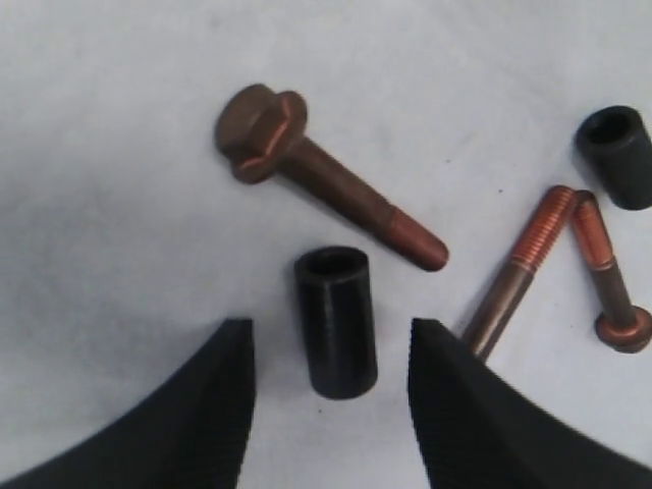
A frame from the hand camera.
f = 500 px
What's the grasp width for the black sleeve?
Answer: Probably around 0.016 meters.
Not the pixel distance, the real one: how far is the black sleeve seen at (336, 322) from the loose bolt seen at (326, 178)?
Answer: Around 0.032 meters, point to point.
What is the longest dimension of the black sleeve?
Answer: close to 0.036 meters
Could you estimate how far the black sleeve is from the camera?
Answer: Depth: 0.111 meters.
